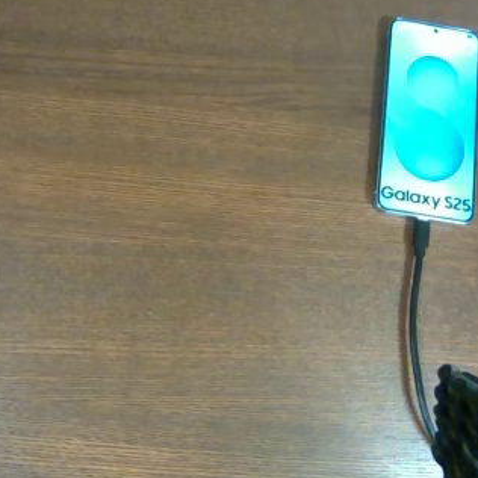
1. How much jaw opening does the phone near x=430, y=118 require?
0.069 m
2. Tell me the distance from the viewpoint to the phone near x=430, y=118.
0.344 m
